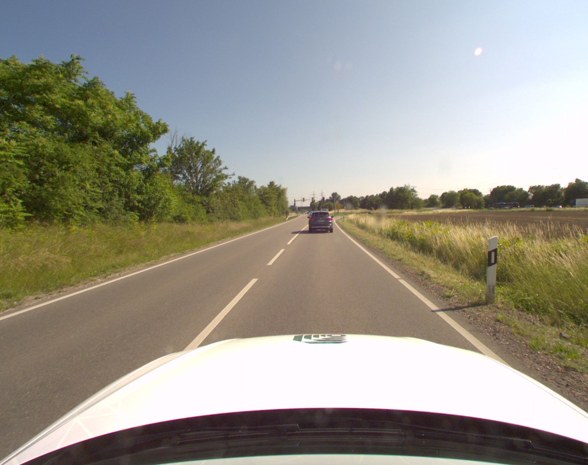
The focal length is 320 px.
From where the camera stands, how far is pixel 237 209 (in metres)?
35.9

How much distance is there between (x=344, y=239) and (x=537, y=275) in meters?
12.3

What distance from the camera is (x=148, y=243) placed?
498 inches

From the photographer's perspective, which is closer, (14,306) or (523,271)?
(14,306)

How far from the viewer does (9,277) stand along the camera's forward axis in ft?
23.8

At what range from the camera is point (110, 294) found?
649cm

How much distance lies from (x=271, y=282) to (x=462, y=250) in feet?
18.3

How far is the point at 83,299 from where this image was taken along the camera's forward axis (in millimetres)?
6281

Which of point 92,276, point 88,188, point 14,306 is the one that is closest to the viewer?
point 14,306

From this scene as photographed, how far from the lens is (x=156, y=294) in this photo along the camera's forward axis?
20.8 ft

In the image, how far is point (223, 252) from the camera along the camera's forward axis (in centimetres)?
1264

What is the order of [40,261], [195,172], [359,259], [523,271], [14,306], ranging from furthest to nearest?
[195,172] → [359,259] → [40,261] → [523,271] → [14,306]

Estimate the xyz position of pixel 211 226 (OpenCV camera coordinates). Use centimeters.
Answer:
(-645, -53, 2618)

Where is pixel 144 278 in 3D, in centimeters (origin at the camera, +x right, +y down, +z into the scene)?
(-351, 106, 800)

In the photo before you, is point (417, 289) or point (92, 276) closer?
point (417, 289)

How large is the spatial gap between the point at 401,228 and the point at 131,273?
41.6ft

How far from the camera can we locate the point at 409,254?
432 inches

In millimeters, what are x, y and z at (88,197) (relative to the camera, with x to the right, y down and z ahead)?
(-8100, -1393, 13328)

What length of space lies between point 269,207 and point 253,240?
4253 cm

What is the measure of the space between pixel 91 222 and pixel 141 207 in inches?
129

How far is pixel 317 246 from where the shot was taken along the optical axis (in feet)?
47.2

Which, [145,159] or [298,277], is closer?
[298,277]

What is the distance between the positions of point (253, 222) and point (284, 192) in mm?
34955
